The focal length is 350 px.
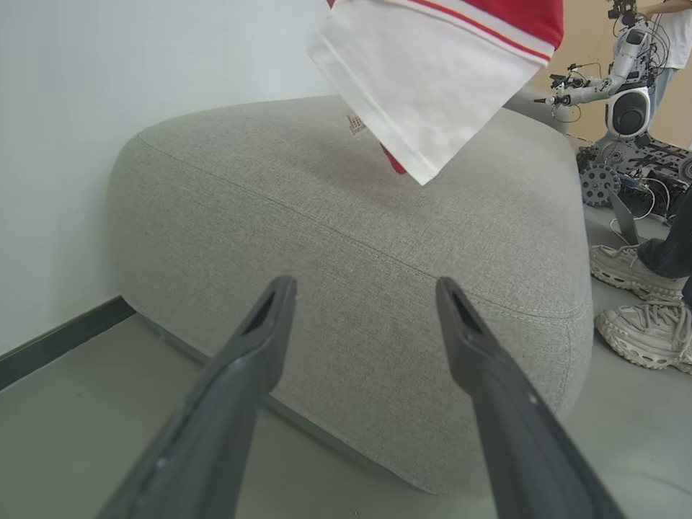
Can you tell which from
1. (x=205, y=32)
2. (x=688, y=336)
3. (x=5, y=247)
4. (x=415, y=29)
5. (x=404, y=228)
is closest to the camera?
(x=415, y=29)

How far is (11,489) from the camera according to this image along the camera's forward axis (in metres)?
0.351

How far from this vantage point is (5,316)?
1.366ft

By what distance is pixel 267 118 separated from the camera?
0.452m

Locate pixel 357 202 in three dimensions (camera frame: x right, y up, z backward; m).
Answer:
(0.012, 0.052, -0.322)

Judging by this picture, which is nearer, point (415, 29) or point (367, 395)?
point (415, 29)

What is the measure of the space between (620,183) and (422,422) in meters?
1.769

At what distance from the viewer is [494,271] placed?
0.284 m

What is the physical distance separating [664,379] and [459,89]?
86.0 cm

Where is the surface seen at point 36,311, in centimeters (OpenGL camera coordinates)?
(-39.8, -6.6, -44.7)

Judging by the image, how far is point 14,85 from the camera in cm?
34.1

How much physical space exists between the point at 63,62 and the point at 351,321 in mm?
401

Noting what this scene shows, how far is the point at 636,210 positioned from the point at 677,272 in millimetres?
872

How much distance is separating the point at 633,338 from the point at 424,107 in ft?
2.589

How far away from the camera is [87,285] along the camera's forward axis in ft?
1.626

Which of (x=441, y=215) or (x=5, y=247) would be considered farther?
(x=5, y=247)

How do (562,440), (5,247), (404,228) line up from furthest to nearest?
(5,247) > (404,228) > (562,440)

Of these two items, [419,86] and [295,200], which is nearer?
[419,86]

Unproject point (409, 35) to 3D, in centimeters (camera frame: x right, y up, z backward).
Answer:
(4.6, 16.2, -25.3)

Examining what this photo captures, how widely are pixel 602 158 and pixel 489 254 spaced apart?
1797mm

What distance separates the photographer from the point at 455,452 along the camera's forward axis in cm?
30.1

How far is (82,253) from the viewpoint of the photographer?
1.551 ft

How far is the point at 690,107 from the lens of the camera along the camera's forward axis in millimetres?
1861
